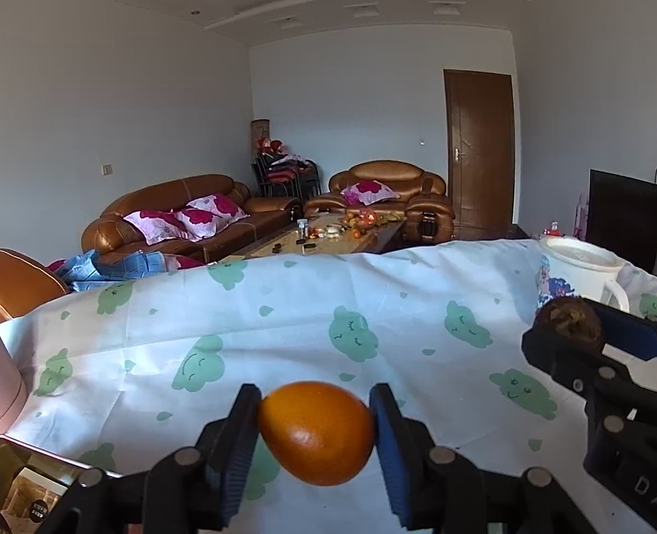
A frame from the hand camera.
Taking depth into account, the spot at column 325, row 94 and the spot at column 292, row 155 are 97.2 cm apart.
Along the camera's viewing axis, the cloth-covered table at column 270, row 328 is 31.3 cm out.
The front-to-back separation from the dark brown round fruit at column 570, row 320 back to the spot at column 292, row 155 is 398.3 cm.
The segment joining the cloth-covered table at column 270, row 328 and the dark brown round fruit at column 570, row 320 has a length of 25.7 cm.
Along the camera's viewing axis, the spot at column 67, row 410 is 20.5 cm out.
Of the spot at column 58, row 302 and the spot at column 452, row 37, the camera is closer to the spot at column 58, row 302.
